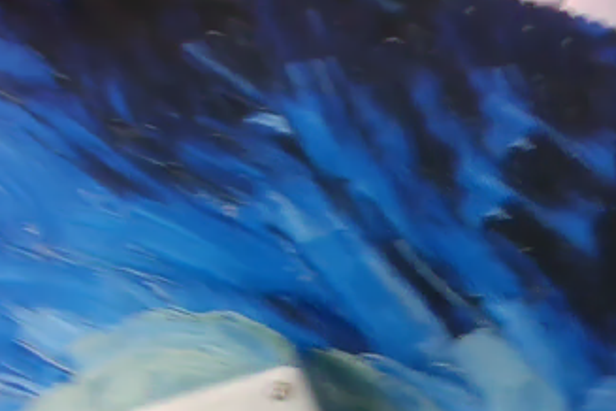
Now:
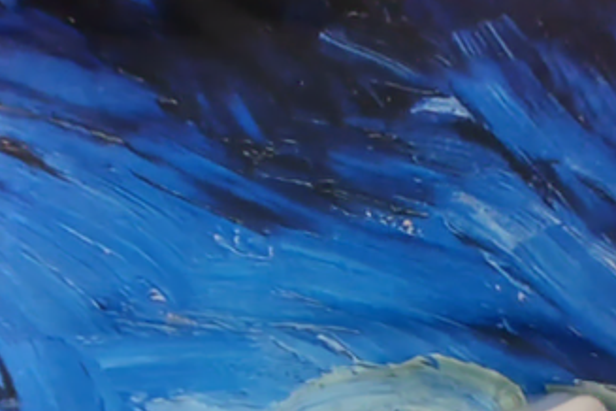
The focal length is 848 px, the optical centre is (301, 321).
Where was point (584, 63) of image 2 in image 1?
[387, 106]
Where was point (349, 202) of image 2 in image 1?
[189, 184]
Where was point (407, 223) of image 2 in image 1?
[231, 208]
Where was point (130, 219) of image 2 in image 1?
[20, 166]
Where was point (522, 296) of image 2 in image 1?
[306, 279]
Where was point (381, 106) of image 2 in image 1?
[225, 112]
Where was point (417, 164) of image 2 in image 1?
[244, 163]
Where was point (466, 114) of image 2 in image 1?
[288, 130]
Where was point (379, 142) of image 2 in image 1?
[219, 140]
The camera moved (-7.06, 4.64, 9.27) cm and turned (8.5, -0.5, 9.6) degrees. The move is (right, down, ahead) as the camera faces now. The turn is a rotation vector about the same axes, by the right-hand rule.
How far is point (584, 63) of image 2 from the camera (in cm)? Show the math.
Same point in image 1: (387, 106)
Lens distortion: small
Corrected for the turn = (387, 106) rotated by (-8.5, 0.5, -9.6) degrees = (366, 224)
Disparity in x = 366 − 584 = -218 px
Pixels from centre = 366 − 301 = 65 px
Depth = (focal length × move right − pixels from centre × move ahead) ÷ disparity = (848 × (-7.06) − 65 × 9.27) ÷ (-218) = (-5986.88 − 602.55) ÷ (-218) = -6589.43 ÷ (-218) = 30.2 cm
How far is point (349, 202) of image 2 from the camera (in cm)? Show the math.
Same point in image 1: (189, 184)
Lens distortion: small
Corrected for the turn = (189, 184) rotated by (-8.5, 0.5, -9.6) degrees = (187, 330)
Disparity in x = 187 − 349 = -162 px
Pixels from centre = 187 − 301 = -114 px
Depth = (focal length × move right − pixels from centre × move ahead) ÷ disparity = (848 × (-7.06) − (-114) × 9.27) ÷ (-162) = (-5986.88 − (-1056.78)) ÷ (-162) = -4930.1 ÷ (-162) = 30.4 cm
